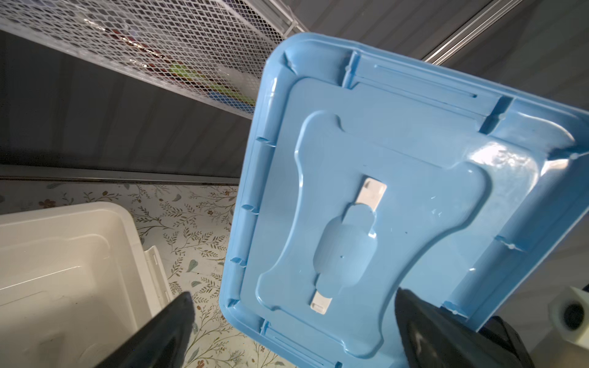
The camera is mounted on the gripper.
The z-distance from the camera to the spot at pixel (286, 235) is 21.3 cm.
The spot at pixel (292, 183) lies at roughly 19.4 cm from the camera.
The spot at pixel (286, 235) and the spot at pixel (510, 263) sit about 18.2 cm from each other.
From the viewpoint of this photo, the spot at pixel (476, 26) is 50.3 cm away.
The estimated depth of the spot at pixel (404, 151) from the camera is 15.8 cm.
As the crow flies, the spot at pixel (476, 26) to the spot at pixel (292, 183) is 65.0 cm.
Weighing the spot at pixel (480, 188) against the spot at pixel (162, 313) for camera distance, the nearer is the spot at pixel (162, 313).
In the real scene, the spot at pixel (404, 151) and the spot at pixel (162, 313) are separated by 17.0 cm, point to point.
